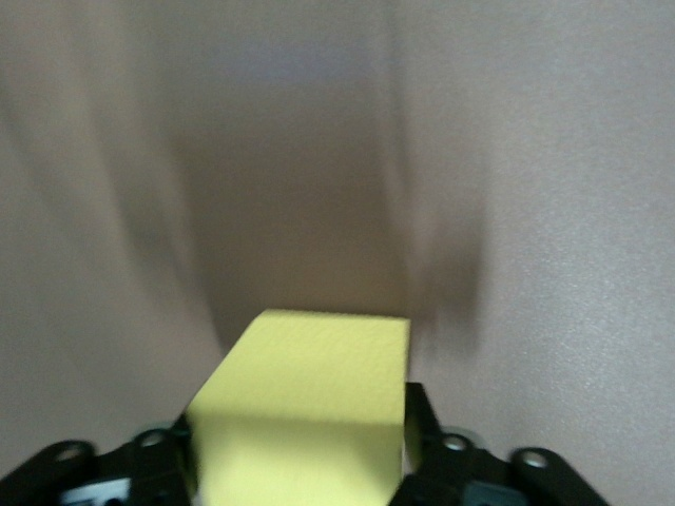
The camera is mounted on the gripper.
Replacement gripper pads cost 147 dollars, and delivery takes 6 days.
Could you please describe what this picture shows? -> A yellow block sits between the black jaws of a gripper, in front of a plain grey surface with soft shadows on it.
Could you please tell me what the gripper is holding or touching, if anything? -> A yellow block.
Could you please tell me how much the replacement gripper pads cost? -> 147 dollars.
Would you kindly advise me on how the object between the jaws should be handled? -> Grip it gently and evenly from both sides so that it isn't squashed or dropped.
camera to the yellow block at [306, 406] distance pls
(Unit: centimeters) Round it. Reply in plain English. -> Around 12 centimetres.
